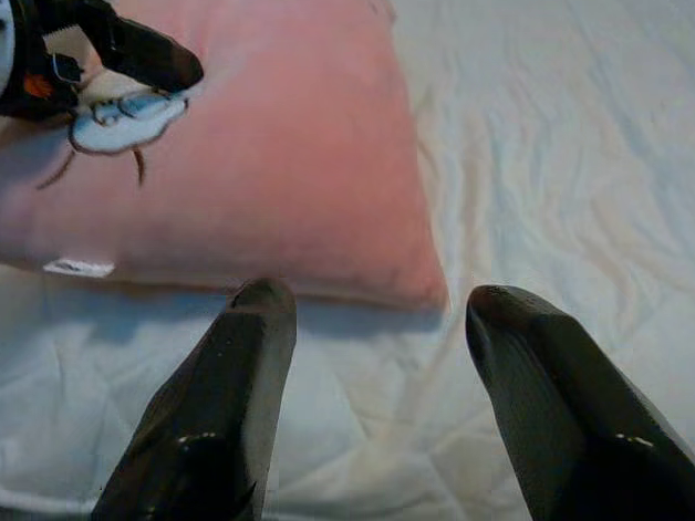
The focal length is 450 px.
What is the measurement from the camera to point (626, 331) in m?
0.281

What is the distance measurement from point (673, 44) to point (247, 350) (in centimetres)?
72.2

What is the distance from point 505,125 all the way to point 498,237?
0.167 m

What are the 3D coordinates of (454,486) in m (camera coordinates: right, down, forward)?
(0.063, 0.133, 0.264)

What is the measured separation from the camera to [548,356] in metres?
0.068

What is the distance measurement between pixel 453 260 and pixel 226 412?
28.1 centimetres

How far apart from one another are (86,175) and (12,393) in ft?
0.472

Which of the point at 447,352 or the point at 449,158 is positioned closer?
the point at 447,352

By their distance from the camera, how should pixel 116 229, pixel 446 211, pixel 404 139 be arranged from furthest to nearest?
pixel 446 211 > pixel 404 139 > pixel 116 229

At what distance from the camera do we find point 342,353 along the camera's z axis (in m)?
0.281

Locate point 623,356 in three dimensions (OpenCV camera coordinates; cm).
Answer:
(16.7, 5.8, 27.1)

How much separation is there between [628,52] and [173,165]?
0.593m

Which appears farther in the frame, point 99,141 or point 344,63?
point 344,63

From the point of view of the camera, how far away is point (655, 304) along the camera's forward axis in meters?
0.293

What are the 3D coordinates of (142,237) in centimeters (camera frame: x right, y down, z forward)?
(-10.4, -1.2, 22.8)

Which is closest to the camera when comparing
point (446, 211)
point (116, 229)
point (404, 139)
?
point (116, 229)

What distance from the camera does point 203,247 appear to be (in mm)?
231

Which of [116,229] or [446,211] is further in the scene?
[446,211]

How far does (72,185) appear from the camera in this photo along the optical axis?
225mm

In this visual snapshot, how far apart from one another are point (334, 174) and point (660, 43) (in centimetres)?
58.0

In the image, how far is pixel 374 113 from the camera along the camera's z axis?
0.268 meters

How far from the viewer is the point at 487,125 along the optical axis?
0.449 metres

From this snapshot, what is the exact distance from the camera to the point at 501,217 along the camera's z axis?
13.90 inches
